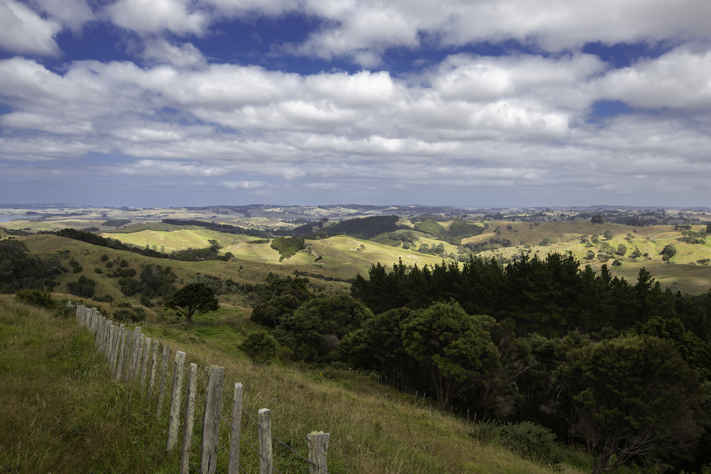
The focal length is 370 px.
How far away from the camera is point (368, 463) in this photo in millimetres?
6355

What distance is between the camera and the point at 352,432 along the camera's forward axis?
820 cm

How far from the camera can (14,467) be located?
5332 millimetres

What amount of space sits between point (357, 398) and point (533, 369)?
949 inches

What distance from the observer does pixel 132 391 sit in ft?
24.9

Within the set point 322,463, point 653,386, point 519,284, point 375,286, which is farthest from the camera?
point 375,286

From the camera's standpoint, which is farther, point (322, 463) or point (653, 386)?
point (653, 386)

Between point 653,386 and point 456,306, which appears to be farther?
point 456,306

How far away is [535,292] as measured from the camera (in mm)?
49906

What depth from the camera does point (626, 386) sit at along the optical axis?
21750 mm

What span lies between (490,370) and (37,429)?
2994 centimetres

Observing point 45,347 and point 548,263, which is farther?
point 548,263

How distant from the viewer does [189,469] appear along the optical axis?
565 cm

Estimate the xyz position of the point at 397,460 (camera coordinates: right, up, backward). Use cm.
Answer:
(86, -456, -744)

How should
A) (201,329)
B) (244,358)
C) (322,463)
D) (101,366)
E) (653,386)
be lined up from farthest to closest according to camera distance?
(201,329) → (244,358) → (653,386) → (101,366) → (322,463)

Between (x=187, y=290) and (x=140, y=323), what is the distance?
15.3 metres

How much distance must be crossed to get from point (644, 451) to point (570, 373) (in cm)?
558

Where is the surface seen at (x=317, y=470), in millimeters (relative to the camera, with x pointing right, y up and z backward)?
(-389, -2420, -3783)

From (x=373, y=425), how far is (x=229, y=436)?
16.0 ft

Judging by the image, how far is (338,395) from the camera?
1478cm

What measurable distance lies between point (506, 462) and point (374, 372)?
80.8 feet

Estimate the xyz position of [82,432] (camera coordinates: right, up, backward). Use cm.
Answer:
(-486, -348, -651)

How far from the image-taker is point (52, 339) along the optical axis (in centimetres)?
1306
